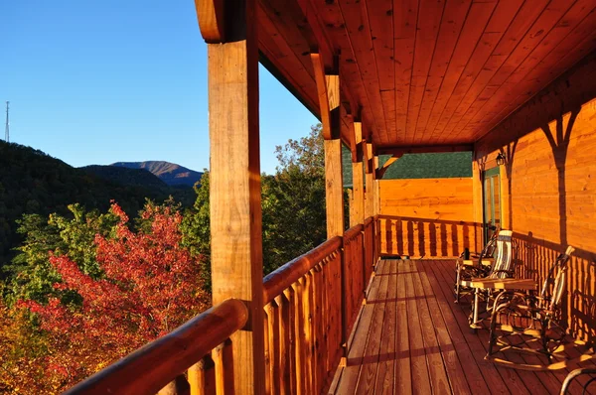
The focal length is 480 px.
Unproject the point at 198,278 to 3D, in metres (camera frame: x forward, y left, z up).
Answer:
(20.80, 4.36, -3.54)

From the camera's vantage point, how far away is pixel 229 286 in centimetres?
154

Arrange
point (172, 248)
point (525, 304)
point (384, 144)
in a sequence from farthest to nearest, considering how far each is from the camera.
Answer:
point (172, 248) → point (384, 144) → point (525, 304)

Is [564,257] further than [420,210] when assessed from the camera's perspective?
No

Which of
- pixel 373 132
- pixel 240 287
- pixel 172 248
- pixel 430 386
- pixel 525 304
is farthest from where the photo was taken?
pixel 172 248

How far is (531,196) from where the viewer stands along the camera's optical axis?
612cm

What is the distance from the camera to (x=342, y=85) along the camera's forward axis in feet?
15.1

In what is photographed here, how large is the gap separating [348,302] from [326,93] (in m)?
2.12

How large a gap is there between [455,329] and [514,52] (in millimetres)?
2709

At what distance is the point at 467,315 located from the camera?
5.42 metres

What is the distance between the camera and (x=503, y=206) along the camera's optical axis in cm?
770

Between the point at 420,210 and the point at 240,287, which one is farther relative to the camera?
the point at 420,210

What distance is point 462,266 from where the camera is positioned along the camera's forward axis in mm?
5980

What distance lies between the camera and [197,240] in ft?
83.1

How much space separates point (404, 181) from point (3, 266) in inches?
1040

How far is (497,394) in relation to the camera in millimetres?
3186

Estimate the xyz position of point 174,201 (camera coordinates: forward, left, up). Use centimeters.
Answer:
(3412, 886, -32)

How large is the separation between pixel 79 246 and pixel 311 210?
12695 mm

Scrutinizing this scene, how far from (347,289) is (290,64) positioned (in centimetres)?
215

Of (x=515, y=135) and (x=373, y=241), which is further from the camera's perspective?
(x=373, y=241)

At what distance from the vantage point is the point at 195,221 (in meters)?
25.8

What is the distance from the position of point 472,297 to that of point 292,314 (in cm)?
436

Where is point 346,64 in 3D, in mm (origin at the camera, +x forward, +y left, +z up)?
(4094, -414, 1149)
